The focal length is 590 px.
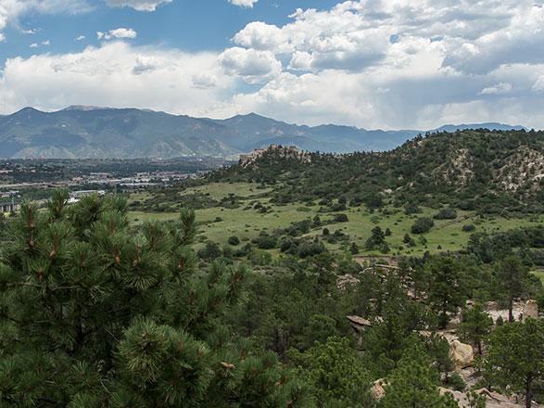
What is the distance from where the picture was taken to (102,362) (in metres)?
6.97

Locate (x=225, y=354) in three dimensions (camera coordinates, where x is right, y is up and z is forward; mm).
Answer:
(-539, -1681, 6571)

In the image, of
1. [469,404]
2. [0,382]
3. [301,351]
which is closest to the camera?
[0,382]

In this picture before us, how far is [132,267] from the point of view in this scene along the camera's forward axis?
632 centimetres

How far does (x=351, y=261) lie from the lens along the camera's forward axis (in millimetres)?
63590

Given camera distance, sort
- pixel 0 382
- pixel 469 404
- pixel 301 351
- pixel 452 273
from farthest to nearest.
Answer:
1. pixel 452 273
2. pixel 301 351
3. pixel 469 404
4. pixel 0 382

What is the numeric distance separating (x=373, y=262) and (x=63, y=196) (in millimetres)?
55891

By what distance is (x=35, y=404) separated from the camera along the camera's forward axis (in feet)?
20.4

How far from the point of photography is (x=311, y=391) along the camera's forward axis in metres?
7.34

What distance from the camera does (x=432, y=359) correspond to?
90.4 feet

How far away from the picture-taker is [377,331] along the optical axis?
102 feet

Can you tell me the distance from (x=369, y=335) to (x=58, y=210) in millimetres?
25779

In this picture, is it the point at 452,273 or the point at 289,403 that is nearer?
the point at 289,403

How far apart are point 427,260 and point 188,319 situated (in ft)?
170

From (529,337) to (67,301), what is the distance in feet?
67.5

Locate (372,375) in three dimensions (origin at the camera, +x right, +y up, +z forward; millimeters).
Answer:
(3587, -6287, 22106)

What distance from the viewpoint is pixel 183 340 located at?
5785mm

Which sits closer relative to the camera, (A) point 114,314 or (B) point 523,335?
(A) point 114,314

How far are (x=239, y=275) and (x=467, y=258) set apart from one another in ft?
207

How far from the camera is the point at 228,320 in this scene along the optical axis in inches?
295

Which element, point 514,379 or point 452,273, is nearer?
point 514,379

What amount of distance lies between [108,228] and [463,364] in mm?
29237

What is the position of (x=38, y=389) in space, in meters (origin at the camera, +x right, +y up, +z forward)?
(-2.49, -1.97, 6.08)
